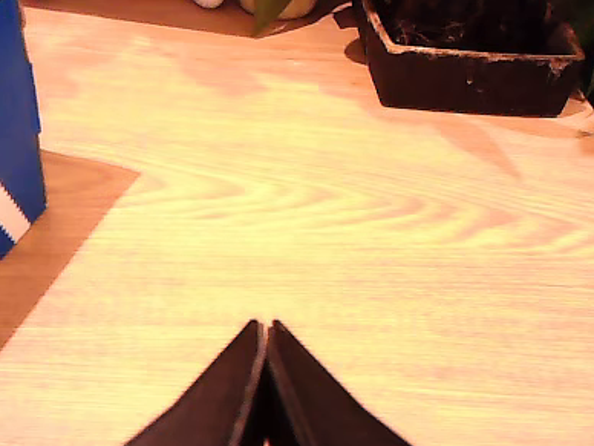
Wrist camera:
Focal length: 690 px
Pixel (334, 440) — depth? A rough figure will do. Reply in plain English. 9 cm, roughly.
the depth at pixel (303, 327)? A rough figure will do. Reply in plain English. It's about 29 cm away.
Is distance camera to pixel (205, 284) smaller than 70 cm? yes
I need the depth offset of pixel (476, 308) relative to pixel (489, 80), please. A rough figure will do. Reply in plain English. Something like -11 cm.
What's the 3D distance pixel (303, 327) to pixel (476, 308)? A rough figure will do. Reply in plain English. About 8 cm apart.
